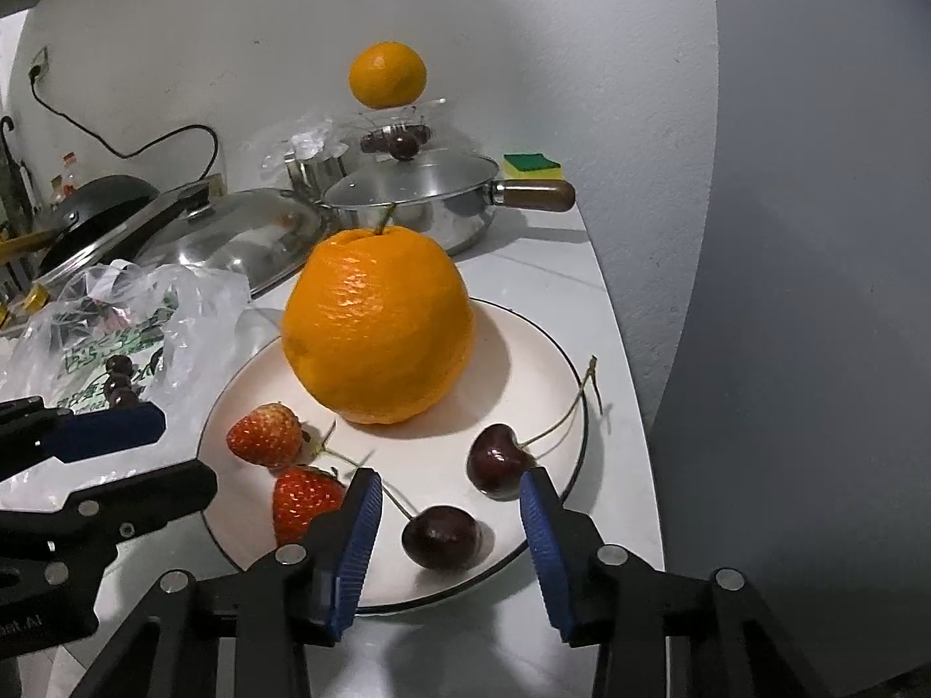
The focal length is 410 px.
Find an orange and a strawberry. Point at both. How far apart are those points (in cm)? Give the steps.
Orange: pixel (377, 328), depth ≈ 15.2 cm
Strawberry: pixel (303, 491), depth ≈ 14.3 cm
Offset across the image ≈ 6.8 cm
Depth offset = 15.2 − 14.3 = 0.9 cm
Distance = √(offset across the image² + depth offset²) = √(6.8² + 0.9²) = 6.9 cm
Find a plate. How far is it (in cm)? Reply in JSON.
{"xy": [520, 378], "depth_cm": 21.0}
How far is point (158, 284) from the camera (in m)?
0.271
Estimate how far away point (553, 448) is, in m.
0.164
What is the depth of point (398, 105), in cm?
41.1
